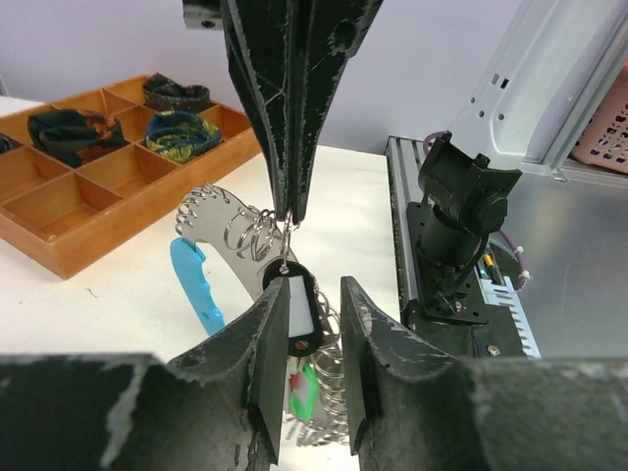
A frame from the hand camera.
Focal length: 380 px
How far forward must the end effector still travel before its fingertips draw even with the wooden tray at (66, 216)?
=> 0.217 m along the approach axis.
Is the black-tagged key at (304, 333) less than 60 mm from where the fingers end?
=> yes
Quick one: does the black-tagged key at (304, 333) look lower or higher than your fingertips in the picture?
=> In the picture, the black-tagged key at (304, 333) appears lower than the fingertips.
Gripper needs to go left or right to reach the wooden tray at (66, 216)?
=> Left, I think.
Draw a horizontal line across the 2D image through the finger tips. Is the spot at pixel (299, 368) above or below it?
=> In the 2D image, the spot at pixel (299, 368) is below the finger tips.
